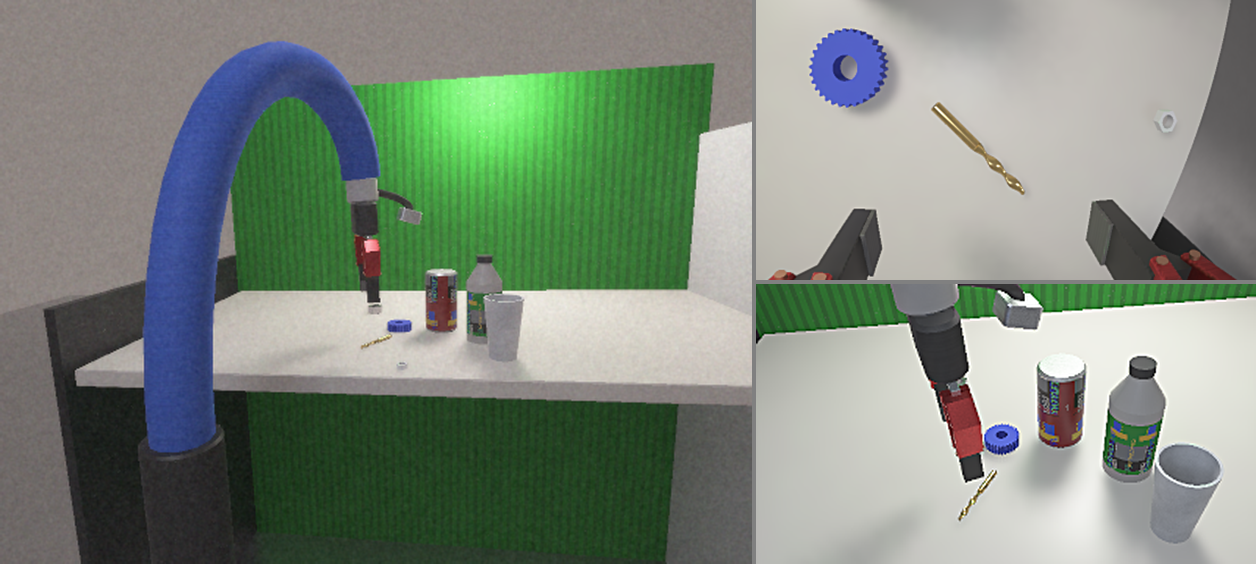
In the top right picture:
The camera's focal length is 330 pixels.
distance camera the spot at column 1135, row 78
approximately 23.6 cm

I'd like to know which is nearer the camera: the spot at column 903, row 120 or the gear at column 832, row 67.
the gear at column 832, row 67

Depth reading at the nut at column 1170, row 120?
approximately 24.5 cm

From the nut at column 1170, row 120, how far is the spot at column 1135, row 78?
approximately 4.7 cm

